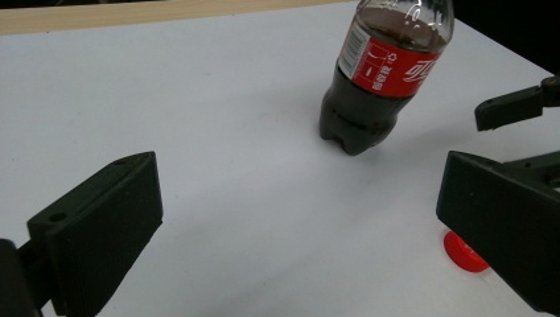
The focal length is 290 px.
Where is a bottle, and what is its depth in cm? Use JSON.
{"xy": [399, 35], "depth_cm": 16.7}
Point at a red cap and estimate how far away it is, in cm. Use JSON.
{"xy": [464, 255], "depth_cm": 19.1}
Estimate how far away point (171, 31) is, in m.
0.312
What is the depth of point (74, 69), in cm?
24.1
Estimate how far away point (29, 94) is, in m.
0.214
